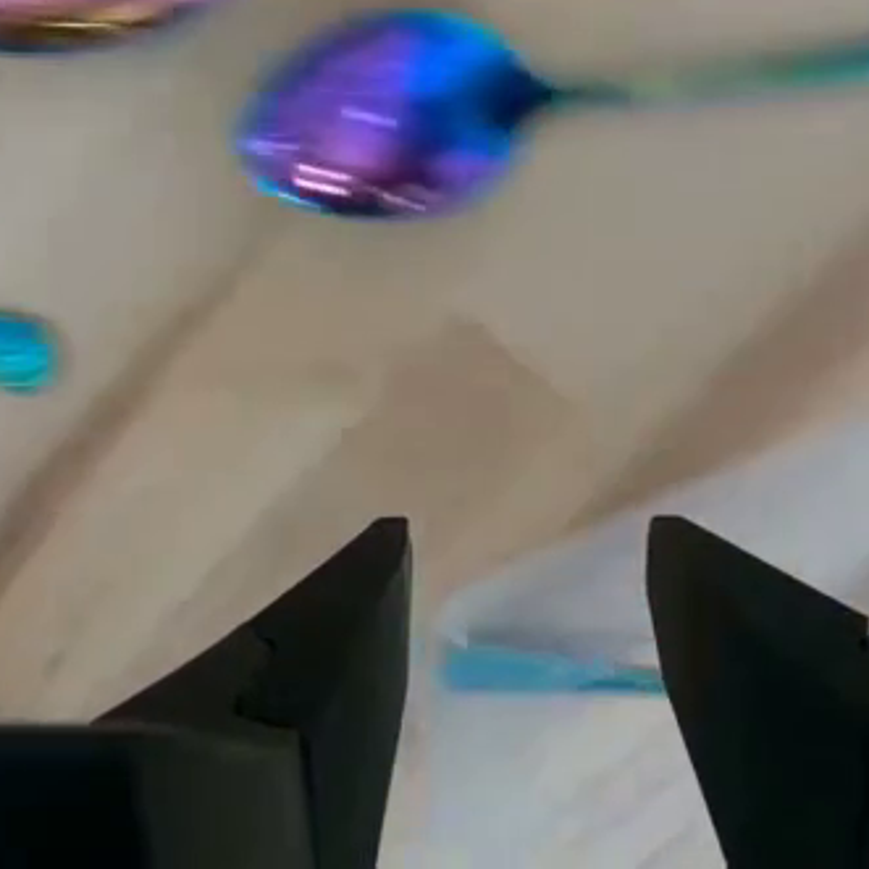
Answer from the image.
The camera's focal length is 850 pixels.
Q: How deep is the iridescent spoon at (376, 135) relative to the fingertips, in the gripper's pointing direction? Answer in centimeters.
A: Approx. 8.7 centimetres
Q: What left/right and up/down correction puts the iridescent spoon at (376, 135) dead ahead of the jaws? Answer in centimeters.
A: 2.8 centimetres left, then 4.6 centimetres up
